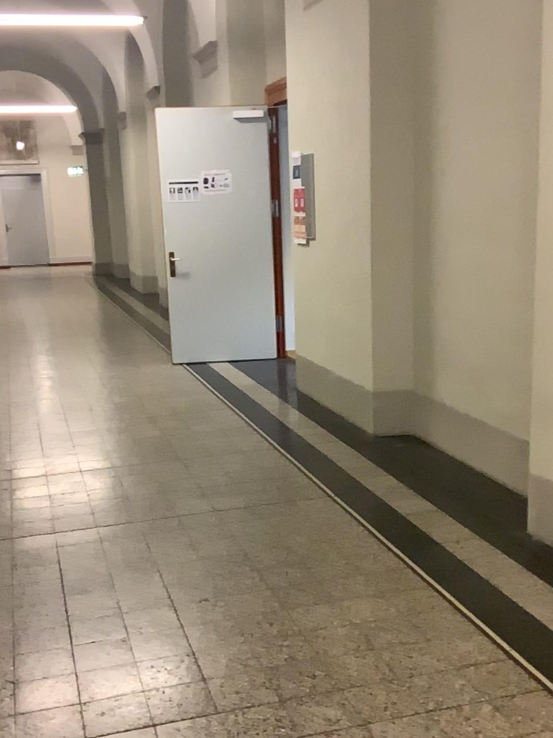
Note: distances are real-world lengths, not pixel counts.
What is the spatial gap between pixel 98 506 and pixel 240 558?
104cm

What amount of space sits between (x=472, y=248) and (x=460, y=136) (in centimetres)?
60

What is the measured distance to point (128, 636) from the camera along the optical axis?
3261 mm

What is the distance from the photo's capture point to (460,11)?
4849mm

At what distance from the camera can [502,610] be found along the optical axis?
3362 millimetres

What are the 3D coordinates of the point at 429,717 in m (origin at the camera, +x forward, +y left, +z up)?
(2.69, -0.46, -1.04)

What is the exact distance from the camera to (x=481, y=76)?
4.72 meters

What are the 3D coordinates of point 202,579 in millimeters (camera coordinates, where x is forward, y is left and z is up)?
(3727, 307, -869)

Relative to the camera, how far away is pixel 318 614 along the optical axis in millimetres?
3391

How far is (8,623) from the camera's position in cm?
338

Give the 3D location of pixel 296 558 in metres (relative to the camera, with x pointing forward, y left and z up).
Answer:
(3.92, -0.09, -0.82)

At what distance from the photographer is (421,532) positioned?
4.17 meters

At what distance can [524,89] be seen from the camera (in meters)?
4.42

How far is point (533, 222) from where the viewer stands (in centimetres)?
423
